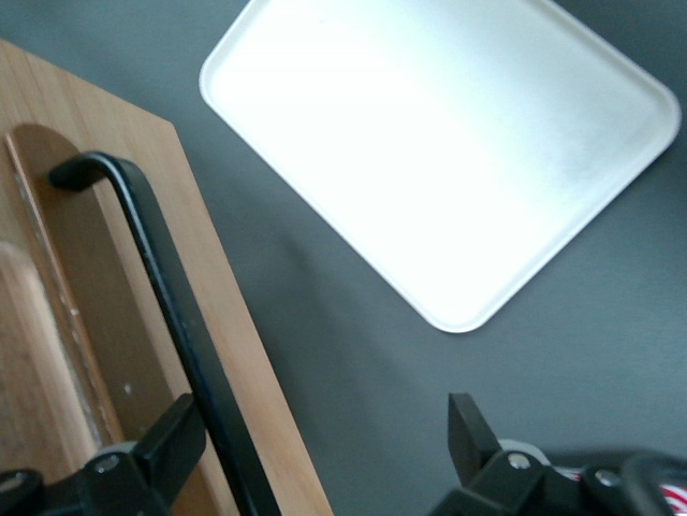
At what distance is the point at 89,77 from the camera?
0.47 meters

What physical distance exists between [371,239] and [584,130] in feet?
0.67

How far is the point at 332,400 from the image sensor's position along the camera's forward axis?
1.364 ft

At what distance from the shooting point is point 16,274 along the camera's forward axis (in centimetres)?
14.2

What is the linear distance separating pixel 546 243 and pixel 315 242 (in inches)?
8.36

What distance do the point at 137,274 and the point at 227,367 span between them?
0.06 m

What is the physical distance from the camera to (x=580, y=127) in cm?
34.6

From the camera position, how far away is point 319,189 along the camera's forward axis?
0.41 metres

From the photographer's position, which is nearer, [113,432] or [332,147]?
[113,432]

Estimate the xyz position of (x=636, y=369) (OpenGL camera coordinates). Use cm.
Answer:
(24.2, -9.3, -34.5)

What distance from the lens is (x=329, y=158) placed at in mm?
402

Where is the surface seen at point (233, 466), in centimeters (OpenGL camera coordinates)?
(-3.7, -6.6, -13.1)

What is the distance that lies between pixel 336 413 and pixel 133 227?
1.070 feet

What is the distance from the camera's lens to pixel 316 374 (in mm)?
419

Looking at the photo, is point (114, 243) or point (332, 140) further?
point (332, 140)

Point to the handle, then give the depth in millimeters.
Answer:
(173, 302), 138 millimeters

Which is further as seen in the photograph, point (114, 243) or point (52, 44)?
point (52, 44)

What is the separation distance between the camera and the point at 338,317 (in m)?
0.41
